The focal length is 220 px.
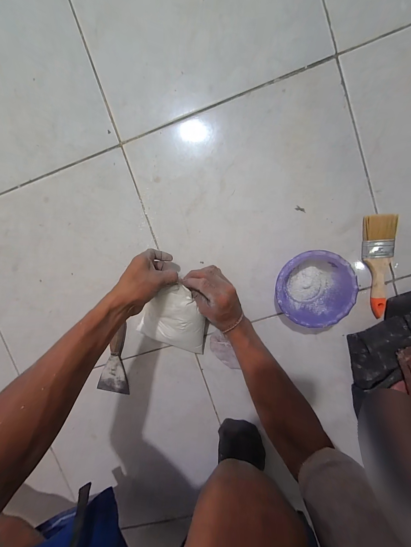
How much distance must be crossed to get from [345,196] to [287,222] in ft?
0.355

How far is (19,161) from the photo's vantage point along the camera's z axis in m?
0.426

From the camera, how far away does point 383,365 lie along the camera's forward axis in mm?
384

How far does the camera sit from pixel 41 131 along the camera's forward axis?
16.54 inches

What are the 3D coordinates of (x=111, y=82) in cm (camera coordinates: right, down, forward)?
(-17.0, -34.7, 39.2)

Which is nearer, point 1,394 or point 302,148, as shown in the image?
point 1,394

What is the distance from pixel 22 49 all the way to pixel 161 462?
35.83 inches

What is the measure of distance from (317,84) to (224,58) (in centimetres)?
16.6

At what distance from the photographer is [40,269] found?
0.457 m

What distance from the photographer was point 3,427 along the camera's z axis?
0.209 m

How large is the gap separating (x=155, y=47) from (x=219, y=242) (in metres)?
0.357

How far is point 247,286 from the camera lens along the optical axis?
423 millimetres

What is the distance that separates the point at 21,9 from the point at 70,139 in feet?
0.771

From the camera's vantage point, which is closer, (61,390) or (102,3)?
(61,390)

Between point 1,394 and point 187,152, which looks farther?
point 187,152

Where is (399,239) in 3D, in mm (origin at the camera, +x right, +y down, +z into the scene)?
(346, -60, 377)

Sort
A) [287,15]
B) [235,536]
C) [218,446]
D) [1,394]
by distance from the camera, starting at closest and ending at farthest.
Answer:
[235,536] → [1,394] → [287,15] → [218,446]

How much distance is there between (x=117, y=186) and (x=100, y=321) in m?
0.274

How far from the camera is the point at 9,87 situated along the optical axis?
0.412 metres

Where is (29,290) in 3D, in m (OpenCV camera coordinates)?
(-0.375, 0.037, 0.470)

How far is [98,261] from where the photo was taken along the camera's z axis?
0.445m

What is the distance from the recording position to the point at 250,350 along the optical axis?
1.141 ft

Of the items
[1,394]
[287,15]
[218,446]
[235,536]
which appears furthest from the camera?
[218,446]
